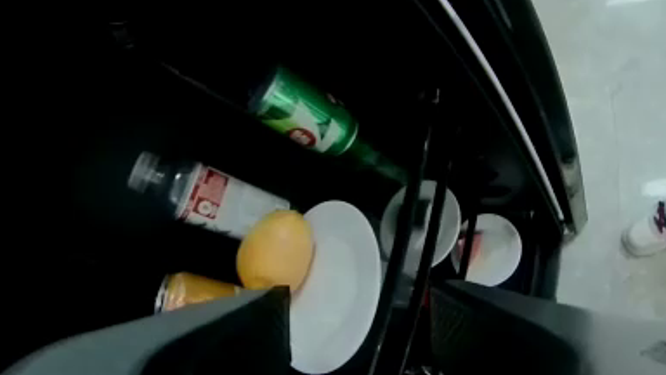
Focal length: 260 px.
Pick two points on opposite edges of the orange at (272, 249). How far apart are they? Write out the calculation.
Physical span ≈ 6.7 cm
Edges: (238, 248), (313, 251)
Span in the image = √((313 − 238)² + (251 − 248)²) = 75 px
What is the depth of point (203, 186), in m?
0.236
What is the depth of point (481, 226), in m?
0.515
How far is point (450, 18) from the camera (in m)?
0.165
